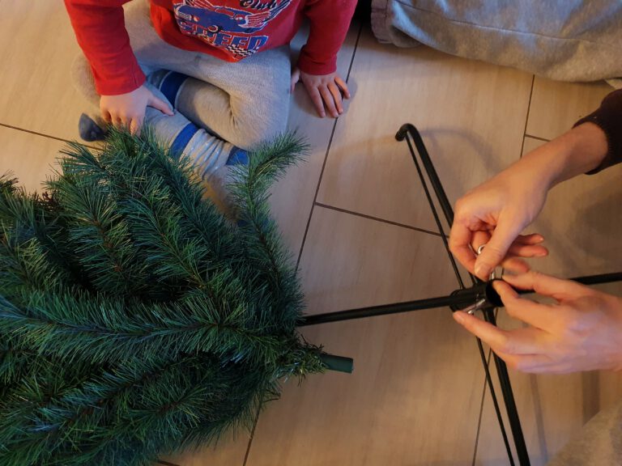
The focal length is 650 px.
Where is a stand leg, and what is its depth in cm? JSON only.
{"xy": [509, 400], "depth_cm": 97.5}
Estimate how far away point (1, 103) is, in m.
1.206
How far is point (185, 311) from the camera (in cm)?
80.7
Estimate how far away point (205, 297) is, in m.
0.798
